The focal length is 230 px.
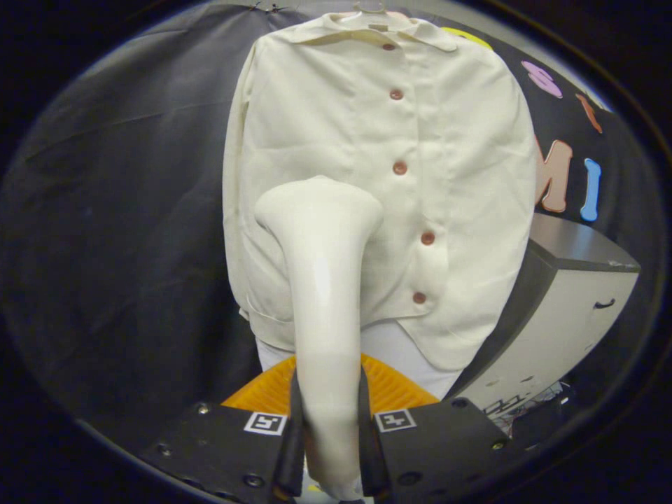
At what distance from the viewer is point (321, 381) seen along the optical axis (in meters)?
0.098

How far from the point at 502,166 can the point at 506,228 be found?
78 mm

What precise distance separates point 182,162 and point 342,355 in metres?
0.417

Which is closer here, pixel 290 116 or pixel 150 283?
pixel 290 116

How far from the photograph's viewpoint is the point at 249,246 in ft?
0.845

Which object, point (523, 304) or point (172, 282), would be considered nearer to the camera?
point (523, 304)

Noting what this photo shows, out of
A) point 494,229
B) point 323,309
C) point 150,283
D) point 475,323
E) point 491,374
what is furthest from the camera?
point 150,283

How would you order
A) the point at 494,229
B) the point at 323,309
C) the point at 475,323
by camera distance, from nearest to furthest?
1. the point at 323,309
2. the point at 494,229
3. the point at 475,323

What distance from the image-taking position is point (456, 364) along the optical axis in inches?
9.84

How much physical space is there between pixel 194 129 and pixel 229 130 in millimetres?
158

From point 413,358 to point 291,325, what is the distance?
17.4 centimetres

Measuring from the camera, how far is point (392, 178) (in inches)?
8.20

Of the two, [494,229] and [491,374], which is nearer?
[494,229]

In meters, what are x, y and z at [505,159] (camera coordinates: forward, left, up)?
(0.177, -0.183, 0.116)

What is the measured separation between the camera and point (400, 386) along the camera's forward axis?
0.300ft

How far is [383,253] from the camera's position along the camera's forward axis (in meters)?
0.232

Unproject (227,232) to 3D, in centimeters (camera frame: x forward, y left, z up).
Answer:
(28.6, 14.6, 3.1)

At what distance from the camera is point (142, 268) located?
0.292m

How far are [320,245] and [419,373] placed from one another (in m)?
0.284

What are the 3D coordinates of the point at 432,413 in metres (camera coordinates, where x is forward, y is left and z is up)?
(0.060, -0.038, -0.070)

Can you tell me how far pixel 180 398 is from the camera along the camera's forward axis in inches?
12.99

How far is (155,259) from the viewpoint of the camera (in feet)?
1.012

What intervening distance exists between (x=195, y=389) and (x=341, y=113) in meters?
0.655
